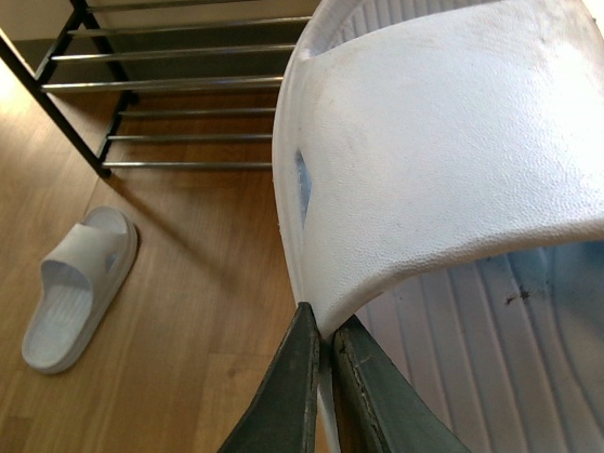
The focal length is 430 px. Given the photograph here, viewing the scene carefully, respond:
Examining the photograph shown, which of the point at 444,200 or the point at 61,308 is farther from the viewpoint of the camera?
the point at 61,308

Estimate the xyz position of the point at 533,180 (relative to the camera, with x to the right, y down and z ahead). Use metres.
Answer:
(0.038, -0.008, 0.071)

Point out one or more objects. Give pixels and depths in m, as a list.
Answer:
- held sandal (463,140): 0.079 m

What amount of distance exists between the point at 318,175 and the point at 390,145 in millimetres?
18

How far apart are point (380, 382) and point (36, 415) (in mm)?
613

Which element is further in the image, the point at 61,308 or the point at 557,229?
the point at 61,308

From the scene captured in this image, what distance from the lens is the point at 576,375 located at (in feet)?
0.390

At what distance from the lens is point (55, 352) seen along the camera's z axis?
555 millimetres

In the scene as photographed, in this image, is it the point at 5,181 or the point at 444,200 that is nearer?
the point at 444,200

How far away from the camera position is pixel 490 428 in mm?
116

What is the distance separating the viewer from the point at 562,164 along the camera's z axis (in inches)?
2.84

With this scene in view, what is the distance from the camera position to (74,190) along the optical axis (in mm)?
706

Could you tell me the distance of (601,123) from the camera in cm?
7.8

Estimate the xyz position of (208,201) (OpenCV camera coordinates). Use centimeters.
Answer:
(-14.7, -3.9, 67.3)

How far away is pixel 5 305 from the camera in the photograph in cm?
61.0

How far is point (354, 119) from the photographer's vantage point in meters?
0.094

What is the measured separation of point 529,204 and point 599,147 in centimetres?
1.8

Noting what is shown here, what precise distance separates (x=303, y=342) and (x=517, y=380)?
0.077 m
